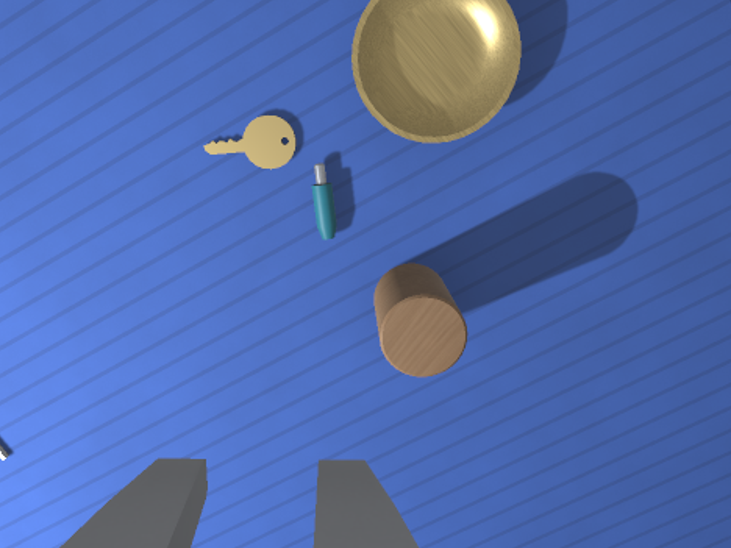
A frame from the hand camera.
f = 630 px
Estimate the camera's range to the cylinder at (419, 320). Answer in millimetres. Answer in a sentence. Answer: Measured from the camera, the cylinder at (419, 320) is 295 millimetres away.
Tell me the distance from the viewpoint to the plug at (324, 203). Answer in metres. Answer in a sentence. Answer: The estimated depth of the plug at (324, 203) from the camera is 0.332 metres.
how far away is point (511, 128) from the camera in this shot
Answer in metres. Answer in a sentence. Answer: Seen from the camera, point (511, 128) lies at a depth of 0.337 metres.
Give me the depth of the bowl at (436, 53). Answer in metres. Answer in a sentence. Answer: The z-distance from the camera to the bowl at (436, 53) is 0.322 metres.
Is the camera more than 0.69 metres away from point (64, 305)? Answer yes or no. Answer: no
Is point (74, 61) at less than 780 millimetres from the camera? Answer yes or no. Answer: yes
